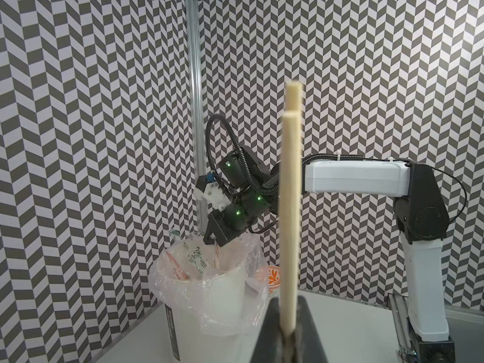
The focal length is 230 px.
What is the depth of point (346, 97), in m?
0.681
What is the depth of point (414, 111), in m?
0.637
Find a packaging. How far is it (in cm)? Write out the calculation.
Position in the image: (180, 272)
Endpoints: (150, 289), (267, 282)
Apparent size = sqrt((267 - 150)^2 + (289 - 282)^2) = 117 px
Real size ≈ 23.0 cm
Depth = focal length * real size / apparent size = 230 * 23.0 / 117 = 45.2 cm
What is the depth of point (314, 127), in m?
0.724
